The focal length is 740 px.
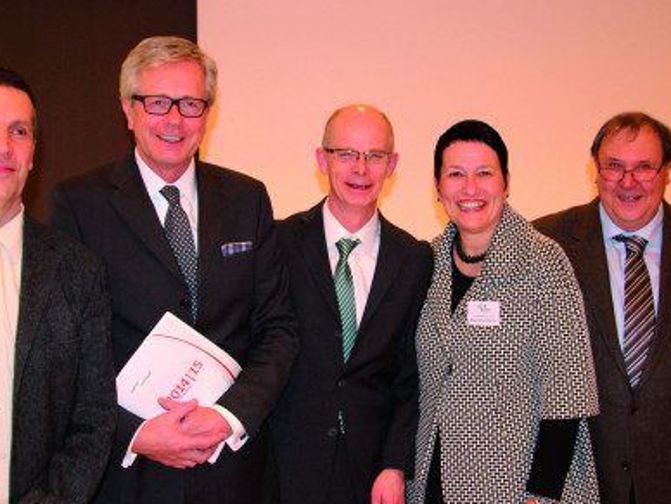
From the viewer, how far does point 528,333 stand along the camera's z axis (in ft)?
7.41

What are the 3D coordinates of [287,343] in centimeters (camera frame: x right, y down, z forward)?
(-15, 29, 238)

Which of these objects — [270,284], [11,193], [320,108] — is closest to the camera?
[11,193]

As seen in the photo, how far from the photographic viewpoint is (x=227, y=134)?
452cm

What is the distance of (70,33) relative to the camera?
4557 mm

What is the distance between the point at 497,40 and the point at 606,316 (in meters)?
2.57

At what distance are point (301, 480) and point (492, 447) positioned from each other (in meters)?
0.64

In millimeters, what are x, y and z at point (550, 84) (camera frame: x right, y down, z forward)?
(1362, -1063, 4593)

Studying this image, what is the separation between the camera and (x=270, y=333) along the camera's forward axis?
2393mm

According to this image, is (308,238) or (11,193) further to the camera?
(308,238)

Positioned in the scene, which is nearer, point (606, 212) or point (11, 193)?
point (11, 193)

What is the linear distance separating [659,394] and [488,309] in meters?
0.71

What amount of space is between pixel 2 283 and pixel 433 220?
2996 millimetres

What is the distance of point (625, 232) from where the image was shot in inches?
104

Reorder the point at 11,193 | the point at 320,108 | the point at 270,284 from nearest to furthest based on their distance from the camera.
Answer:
the point at 11,193, the point at 270,284, the point at 320,108

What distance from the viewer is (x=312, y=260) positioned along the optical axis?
2549 mm

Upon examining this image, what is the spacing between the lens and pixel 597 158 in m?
2.74

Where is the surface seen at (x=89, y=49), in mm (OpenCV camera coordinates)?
(-1460, -1205, 4567)

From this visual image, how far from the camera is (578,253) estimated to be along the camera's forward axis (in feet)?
8.61

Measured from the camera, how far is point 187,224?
2.37 metres

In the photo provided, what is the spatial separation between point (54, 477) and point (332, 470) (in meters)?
0.85

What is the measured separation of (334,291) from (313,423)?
441mm

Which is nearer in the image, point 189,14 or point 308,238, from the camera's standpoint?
point 308,238
